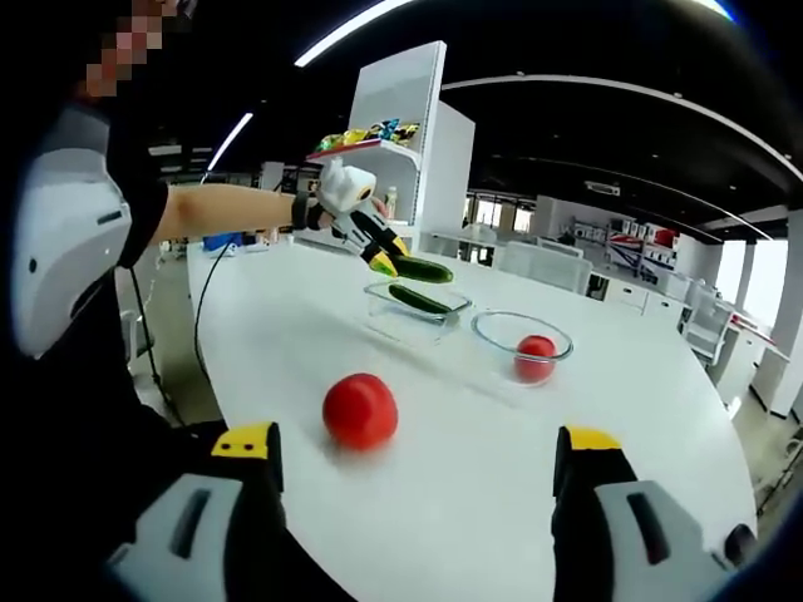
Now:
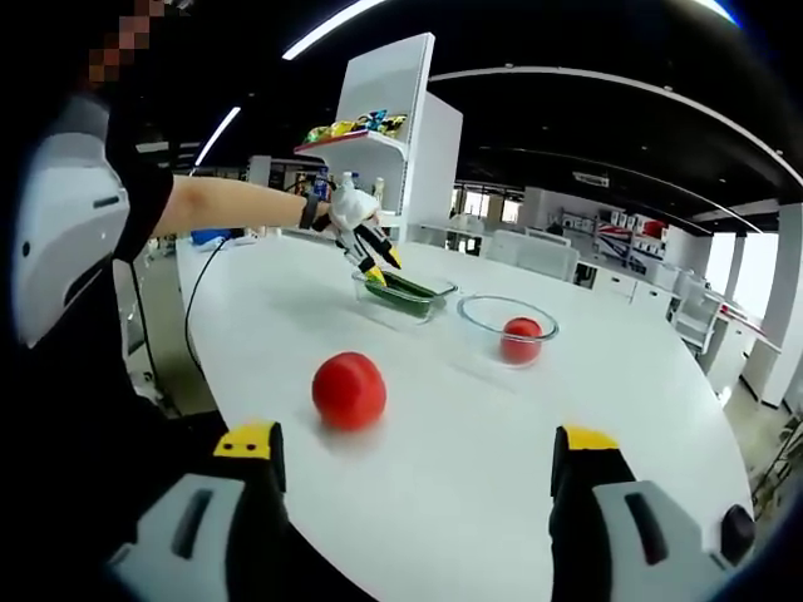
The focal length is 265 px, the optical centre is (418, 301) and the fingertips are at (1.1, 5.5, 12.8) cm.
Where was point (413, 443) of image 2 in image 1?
[423, 464]
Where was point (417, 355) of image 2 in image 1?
[430, 375]
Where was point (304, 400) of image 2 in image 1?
[314, 418]
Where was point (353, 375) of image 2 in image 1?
[364, 397]
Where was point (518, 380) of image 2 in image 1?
[532, 399]
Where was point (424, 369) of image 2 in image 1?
[437, 389]
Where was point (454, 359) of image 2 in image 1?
[468, 379]
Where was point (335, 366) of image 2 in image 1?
[346, 388]
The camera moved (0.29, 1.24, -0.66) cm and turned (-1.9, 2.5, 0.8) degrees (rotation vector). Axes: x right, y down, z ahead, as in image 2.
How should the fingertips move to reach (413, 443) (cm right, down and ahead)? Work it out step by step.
In image 1: (423, 464)
Lens distortion: too large to triangulate
Depth by eye ≈ 23.4 cm
Right of the camera ≈ -0.5 cm
Down from the camera ≈ 14.0 cm
From the fingertips = (right, down, depth) - fingertips = (-0.5, 14.0, 23.4) - (1.1, 5.5, 12.8) = (-1.6, 8.5, 10.6) cm
Between the fingers? no
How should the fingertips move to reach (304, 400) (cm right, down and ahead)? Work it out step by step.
In image 1: (314, 418)
Lens distortion: too large to triangulate
Depth by eye ≈ 26.6 cm
Right of the camera ≈ -13.0 cm
Down from the camera ≈ 11.3 cm
From the fingertips = (right, down, depth) - fingertips = (-13.0, 11.3, 26.6) - (1.1, 5.5, 12.8) = (-14.1, 5.8, 13.8) cm
Between the fingers? no
